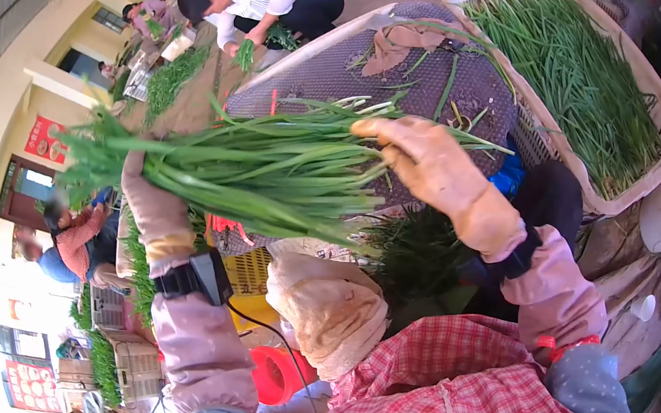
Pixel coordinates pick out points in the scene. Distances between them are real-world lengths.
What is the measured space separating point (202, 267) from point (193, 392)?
14.7cm

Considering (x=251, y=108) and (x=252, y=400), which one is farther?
(x=251, y=108)

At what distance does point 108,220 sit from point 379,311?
1.968 metres

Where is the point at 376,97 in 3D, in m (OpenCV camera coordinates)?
(0.094, -0.219, 0.500)

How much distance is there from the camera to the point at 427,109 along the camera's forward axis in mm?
446

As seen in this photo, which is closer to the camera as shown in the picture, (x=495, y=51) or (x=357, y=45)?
(x=495, y=51)

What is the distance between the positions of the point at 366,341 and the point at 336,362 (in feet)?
0.209

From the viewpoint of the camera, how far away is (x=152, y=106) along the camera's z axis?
2.088m

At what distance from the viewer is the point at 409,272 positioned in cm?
70.7

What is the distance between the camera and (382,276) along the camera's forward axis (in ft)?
2.545

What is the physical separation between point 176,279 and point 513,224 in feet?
1.190

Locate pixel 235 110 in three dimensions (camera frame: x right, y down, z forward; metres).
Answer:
(-0.280, -0.284, 0.718)

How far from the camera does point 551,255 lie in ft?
0.648

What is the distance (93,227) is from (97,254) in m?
0.233

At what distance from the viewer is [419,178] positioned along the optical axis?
0.254 meters

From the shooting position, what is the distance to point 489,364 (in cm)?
25.1

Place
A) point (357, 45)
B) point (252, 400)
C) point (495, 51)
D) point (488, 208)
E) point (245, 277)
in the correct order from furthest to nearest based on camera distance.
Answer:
1. point (245, 277)
2. point (357, 45)
3. point (495, 51)
4. point (252, 400)
5. point (488, 208)

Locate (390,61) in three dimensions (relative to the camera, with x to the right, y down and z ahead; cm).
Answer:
(13.4, -31.3, 50.4)

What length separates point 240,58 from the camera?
84.1 cm

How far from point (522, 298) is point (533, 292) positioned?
15 millimetres

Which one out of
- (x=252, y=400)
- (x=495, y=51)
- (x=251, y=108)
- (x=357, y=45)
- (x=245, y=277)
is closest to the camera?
(x=252, y=400)

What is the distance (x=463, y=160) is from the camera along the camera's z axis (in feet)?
0.780

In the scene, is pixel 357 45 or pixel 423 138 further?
pixel 357 45
